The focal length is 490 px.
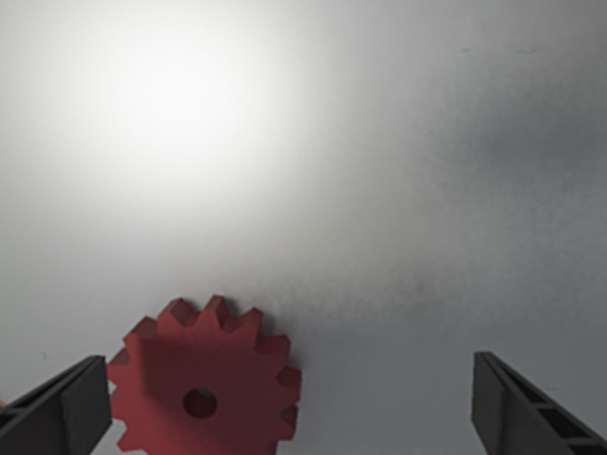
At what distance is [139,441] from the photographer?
0.462 ft

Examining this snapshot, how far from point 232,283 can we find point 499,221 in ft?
0.253

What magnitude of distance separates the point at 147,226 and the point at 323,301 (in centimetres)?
5.4

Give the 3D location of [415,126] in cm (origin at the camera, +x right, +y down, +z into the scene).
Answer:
(3.0, -2.7, 12.9)

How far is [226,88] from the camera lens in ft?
0.426

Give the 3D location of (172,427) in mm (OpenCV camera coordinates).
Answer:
(-36, 56, 139)

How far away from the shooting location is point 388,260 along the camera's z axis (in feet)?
0.450

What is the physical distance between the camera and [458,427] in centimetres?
14.7

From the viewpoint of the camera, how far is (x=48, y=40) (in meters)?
0.130

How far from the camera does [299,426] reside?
150 millimetres

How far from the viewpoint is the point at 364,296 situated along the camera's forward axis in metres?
0.140

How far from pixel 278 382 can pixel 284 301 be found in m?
0.022

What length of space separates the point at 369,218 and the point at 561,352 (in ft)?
0.227

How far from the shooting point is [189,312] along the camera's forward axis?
14.1 cm
